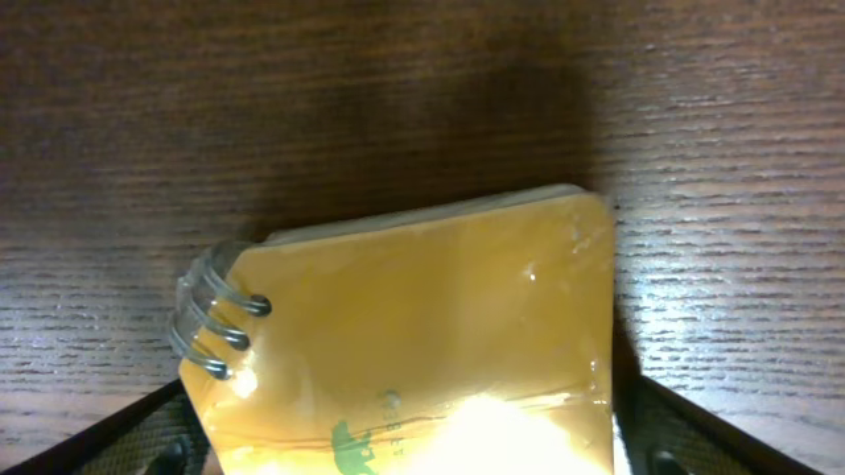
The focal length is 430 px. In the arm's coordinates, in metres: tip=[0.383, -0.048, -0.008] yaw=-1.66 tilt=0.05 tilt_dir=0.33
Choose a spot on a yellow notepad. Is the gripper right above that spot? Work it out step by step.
Yellow notepad: at (420, 362)
Going straight down, the gripper lands at: (417, 393)
Error right in the picture ≈ 0.000 m
Error up in the picture ≈ 0.020 m
Picture right, in the arm's axes = (cos(yaw), sin(yaw)) = (cos(-1.66), sin(-1.66)) = (-0.089, -0.996)
Picture up, in the arm's axes = (-sin(yaw), cos(yaw)) = (0.996, -0.089)
Move = error right × picture right + error up × picture up = 0.000 × (-0.089, -0.996) + 0.020 × (0.996, -0.089) = (0.020, -0.002) m
Goal = tip + move = (0.383, -0.048) + (0.020, -0.002) = (0.403, -0.050) m
Distance to move = √(0.020² + (-0.002)²) = 0.02010 m
Lined up (within 0.02 m)? 0.02010 ≥ 0.02, so no
